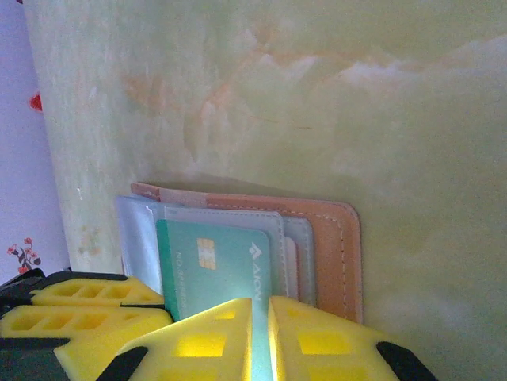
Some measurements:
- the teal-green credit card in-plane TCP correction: Left by 16 mm and up by 3 mm
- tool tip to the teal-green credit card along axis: 18 mm
